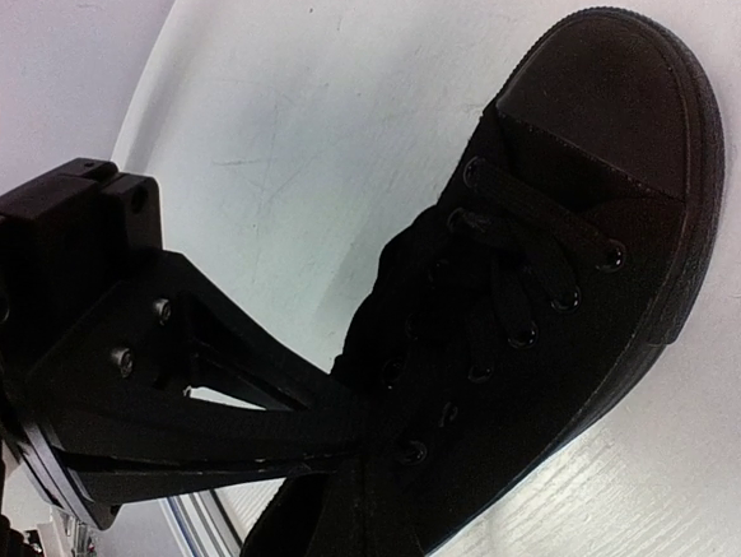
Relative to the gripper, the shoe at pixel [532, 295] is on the right.
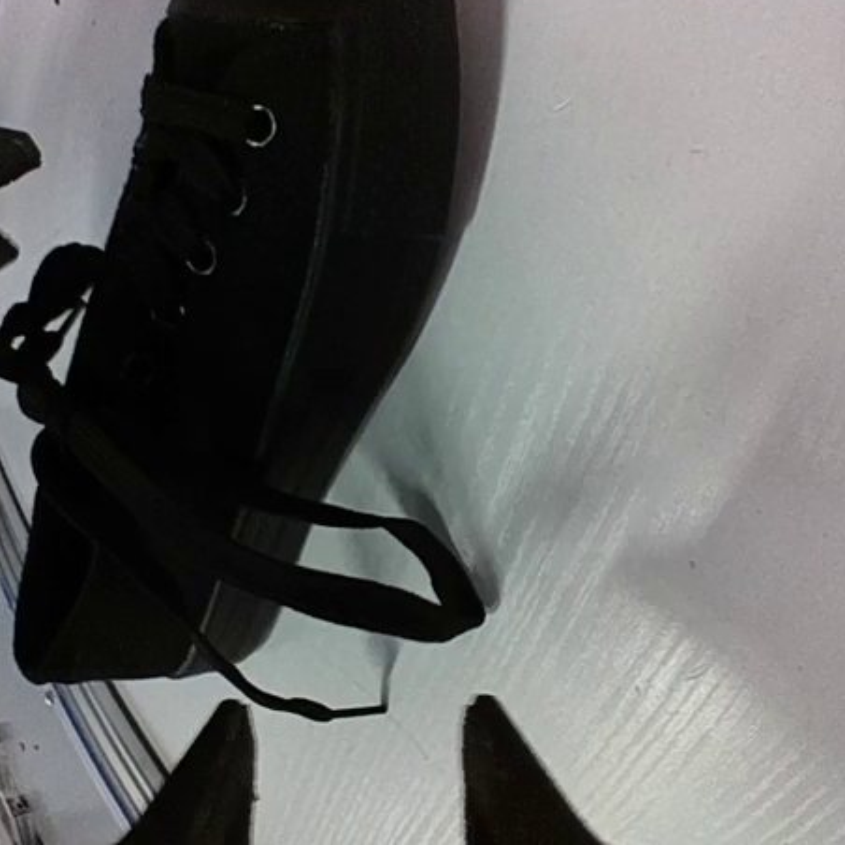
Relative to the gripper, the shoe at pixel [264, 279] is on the left.
